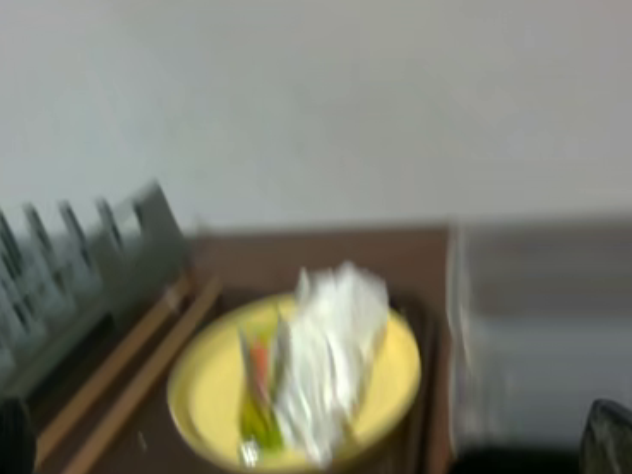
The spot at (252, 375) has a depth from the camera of 40.8 centimeters.
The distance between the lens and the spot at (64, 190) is 74.8 centimeters.
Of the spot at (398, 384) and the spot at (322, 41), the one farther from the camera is the spot at (322, 41).
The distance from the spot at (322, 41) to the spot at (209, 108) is 15.4 centimeters.
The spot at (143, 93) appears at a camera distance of 65.5 centimeters.
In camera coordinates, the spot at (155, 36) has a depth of 62.1 centimeters.
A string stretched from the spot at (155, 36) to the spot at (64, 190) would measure 26.2 centimeters.
